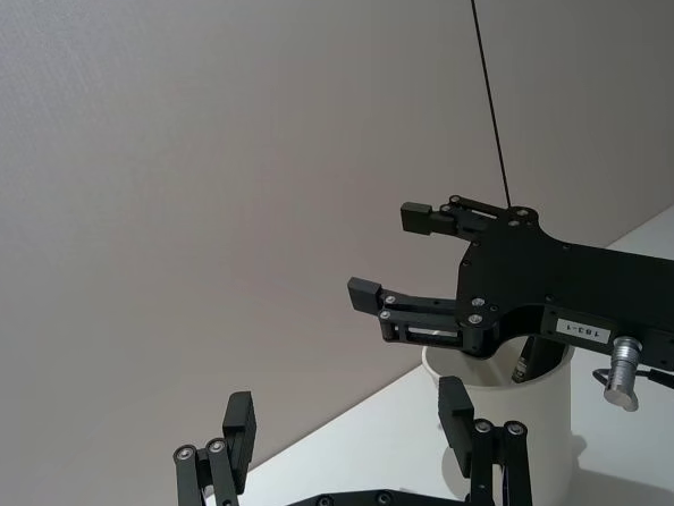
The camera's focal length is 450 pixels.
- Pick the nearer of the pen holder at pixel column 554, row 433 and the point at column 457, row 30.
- That would be the pen holder at pixel column 554, row 433.
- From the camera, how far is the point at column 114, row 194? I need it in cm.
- The camera is 31cm from the point at column 114, row 194.
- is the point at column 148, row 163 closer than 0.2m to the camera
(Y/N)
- N
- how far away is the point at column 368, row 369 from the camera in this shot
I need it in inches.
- 17in or so.
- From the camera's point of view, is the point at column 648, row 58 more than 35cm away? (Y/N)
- Y
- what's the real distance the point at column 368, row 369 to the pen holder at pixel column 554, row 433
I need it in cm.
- Around 20cm, point to point.
